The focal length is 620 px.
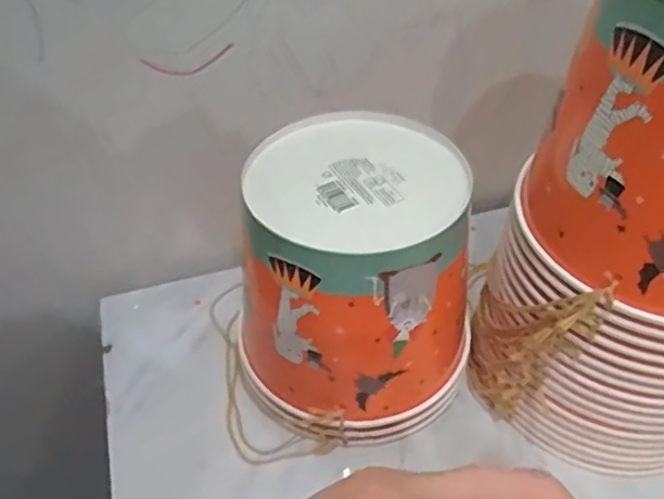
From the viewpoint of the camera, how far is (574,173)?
0.293m

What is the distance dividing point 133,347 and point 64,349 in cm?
11.8

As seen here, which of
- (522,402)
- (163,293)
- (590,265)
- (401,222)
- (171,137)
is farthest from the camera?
(163,293)

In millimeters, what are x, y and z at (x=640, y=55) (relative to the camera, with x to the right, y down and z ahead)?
(123, -77, 248)

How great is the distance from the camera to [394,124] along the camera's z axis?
38.3 cm

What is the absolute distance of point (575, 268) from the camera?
309 millimetres

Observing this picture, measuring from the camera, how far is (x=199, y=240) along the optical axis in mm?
511

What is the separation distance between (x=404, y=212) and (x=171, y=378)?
211 mm

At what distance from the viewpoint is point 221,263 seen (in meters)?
0.525

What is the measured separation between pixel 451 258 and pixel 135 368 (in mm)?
246

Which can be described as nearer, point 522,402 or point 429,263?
point 429,263

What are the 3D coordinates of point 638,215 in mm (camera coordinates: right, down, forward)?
(135, -15, 274)

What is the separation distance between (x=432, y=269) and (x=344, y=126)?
4.53 inches

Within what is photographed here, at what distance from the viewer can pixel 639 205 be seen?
272mm

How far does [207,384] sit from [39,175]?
0.187m

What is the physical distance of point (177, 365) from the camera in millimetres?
447

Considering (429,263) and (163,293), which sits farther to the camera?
(163,293)

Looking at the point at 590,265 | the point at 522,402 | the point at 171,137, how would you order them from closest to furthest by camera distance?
1. the point at 590,265
2. the point at 522,402
3. the point at 171,137

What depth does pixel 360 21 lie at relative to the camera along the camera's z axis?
0.417 m

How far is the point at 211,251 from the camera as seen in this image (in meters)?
0.519

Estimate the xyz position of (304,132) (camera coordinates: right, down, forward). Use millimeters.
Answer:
(-17, -73, 388)

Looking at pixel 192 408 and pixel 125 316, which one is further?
pixel 125 316

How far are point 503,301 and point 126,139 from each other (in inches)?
10.88
